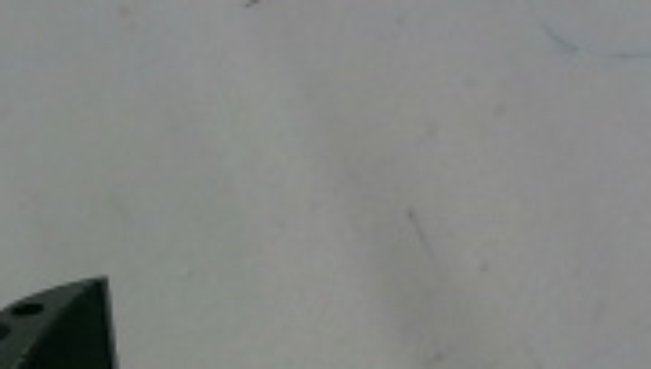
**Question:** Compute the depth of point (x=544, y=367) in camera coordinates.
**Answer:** 23.6 centimetres

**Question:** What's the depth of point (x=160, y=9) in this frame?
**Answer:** 26.4 centimetres

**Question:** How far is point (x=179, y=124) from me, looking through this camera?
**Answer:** 25.7 centimetres

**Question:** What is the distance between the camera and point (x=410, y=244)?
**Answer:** 24.5 centimetres

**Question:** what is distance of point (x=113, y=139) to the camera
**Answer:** 25.8 centimetres

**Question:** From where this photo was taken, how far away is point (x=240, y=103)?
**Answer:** 25.6 centimetres

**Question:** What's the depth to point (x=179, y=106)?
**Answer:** 25.8 centimetres

